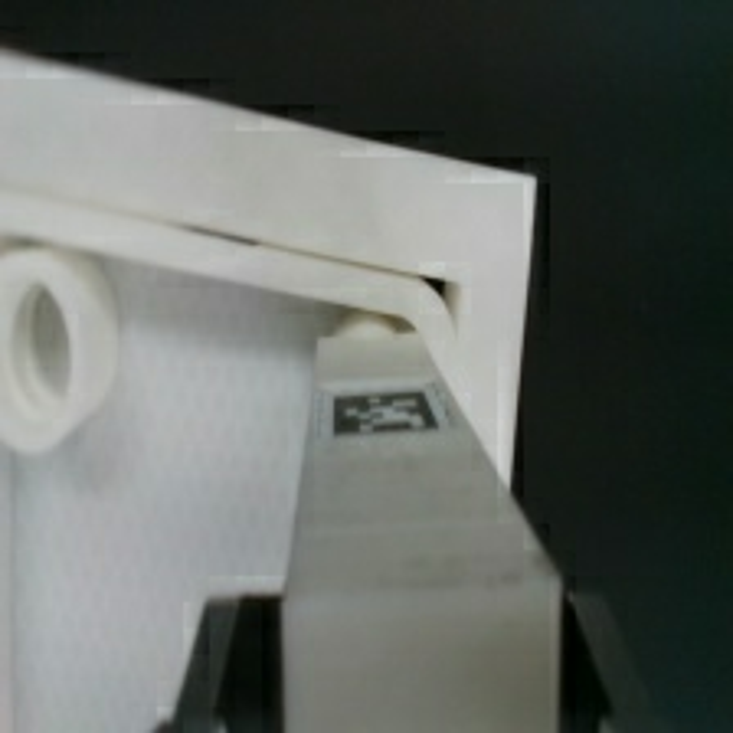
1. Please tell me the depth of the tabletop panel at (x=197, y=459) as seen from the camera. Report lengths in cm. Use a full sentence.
The depth of the tabletop panel at (x=197, y=459) is 18.5 centimeters.
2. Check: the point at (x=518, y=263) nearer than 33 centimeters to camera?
yes
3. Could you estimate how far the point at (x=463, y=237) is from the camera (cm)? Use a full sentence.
The point at (x=463, y=237) is at a depth of 15.7 centimeters.
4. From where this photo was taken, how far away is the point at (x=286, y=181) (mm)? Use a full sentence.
The distance from the camera to the point at (x=286, y=181) is 154 millimeters.
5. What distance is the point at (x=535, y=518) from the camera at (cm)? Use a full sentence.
In this image, the depth of the point at (x=535, y=518) is roughly 19.3 centimeters.
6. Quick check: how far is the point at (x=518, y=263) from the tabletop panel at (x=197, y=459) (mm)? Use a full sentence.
The actual distance between the point at (x=518, y=263) and the tabletop panel at (x=197, y=459) is close to 116 millimeters.
